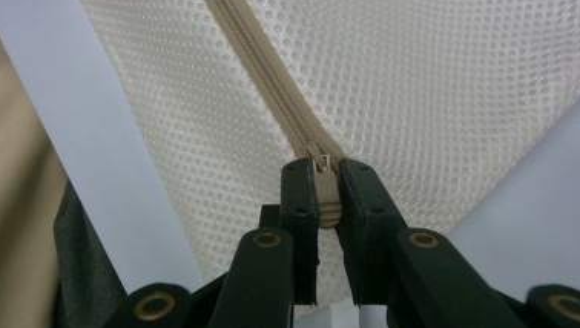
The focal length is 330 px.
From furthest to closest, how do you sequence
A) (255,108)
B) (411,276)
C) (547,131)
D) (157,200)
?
(157,200) > (547,131) > (255,108) > (411,276)

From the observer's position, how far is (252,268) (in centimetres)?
6.1

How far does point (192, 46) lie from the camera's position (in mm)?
121

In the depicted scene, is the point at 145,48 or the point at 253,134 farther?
the point at 145,48

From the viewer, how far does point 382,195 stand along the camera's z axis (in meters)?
0.081

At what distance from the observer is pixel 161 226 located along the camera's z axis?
6.10 inches

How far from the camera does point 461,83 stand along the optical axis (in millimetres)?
129

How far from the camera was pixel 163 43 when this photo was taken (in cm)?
13.1

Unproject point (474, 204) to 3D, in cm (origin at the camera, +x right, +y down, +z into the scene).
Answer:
(7.0, 1.5, 12.5)

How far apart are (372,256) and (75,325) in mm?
214

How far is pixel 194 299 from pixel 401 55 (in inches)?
4.31

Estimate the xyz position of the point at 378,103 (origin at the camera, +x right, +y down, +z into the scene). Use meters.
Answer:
(0.030, -0.021, 0.114)

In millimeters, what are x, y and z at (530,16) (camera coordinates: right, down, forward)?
(94, -58, 128)

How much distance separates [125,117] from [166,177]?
47 millimetres

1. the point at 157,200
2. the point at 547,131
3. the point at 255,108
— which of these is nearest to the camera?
the point at 255,108

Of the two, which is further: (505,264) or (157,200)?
(157,200)

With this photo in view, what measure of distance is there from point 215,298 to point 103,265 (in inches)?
6.90

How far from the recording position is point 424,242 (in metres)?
0.068

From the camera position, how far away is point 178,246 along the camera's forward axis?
0.153 meters

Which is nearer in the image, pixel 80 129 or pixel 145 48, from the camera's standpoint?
pixel 145 48

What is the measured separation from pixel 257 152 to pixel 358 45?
2.07 inches

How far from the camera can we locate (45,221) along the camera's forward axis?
0.208 metres

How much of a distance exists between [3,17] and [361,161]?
0.220m
